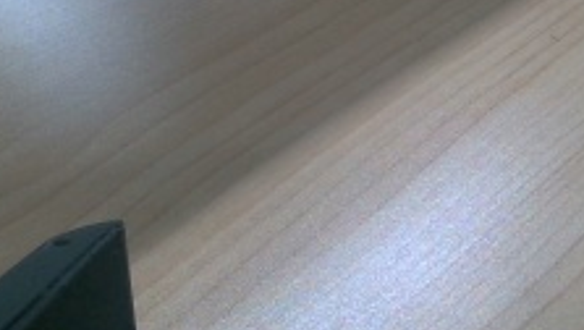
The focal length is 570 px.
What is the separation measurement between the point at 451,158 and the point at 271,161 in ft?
0.162

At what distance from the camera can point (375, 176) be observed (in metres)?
0.151

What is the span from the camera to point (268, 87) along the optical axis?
0.176 meters

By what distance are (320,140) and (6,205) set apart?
0.279 ft

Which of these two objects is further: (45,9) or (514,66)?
(45,9)

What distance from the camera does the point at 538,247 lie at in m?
0.134

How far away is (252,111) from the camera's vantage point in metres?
0.169

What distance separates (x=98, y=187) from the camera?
0.155 meters

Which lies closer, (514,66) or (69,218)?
(69,218)

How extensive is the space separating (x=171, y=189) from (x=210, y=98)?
0.035 m

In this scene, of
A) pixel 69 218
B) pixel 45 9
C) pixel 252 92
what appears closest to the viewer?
pixel 69 218

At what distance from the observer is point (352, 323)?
12.5cm

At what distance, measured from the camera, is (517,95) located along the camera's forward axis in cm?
16.7

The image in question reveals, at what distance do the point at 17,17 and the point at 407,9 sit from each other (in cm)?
13.4

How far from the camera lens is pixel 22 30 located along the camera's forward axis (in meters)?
0.200

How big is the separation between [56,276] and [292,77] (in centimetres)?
11.5

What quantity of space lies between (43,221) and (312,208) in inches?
2.72

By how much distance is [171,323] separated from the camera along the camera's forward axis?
0.128 meters

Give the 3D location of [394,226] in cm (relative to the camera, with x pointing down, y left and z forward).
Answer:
(1.6, -2.6, 14.1)

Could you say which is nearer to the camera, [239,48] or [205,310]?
[205,310]

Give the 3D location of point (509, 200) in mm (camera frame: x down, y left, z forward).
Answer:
(9, -56, 143)

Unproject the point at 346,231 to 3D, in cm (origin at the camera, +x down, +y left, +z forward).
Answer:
(1.7, -1.4, 14.1)

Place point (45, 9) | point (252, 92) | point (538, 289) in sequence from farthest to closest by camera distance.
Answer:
point (45, 9)
point (252, 92)
point (538, 289)
